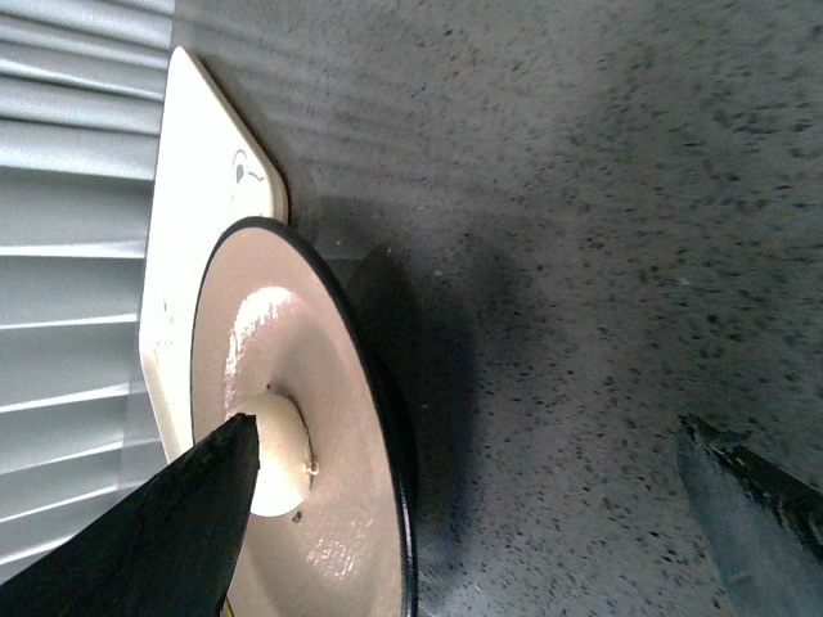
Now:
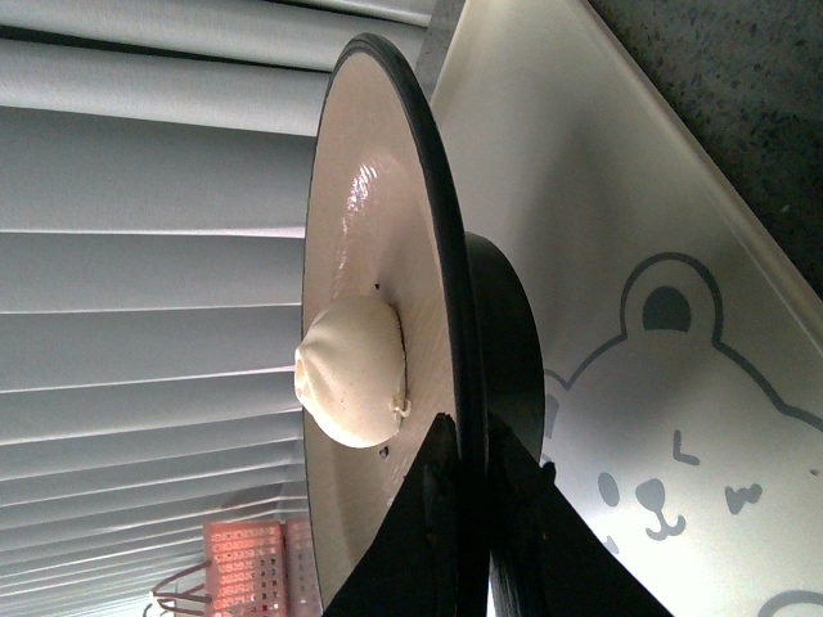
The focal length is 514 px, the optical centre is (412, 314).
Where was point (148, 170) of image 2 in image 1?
out of view
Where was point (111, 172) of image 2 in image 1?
out of view
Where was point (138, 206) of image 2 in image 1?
out of view
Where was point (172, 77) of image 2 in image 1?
out of view
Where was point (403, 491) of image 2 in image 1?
on the gripper
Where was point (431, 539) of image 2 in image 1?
on the gripper
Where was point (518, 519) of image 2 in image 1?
on the gripper
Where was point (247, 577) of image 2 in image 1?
out of view
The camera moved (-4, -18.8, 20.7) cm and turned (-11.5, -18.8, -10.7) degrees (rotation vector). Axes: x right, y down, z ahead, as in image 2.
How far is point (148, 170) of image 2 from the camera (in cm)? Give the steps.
Same point in image 1: out of view, so can't triangulate
Depth by eye ≈ 35.1 cm
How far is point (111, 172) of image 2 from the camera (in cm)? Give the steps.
Same point in image 1: out of view, so can't triangulate
Depth by eye ≈ 34.5 cm
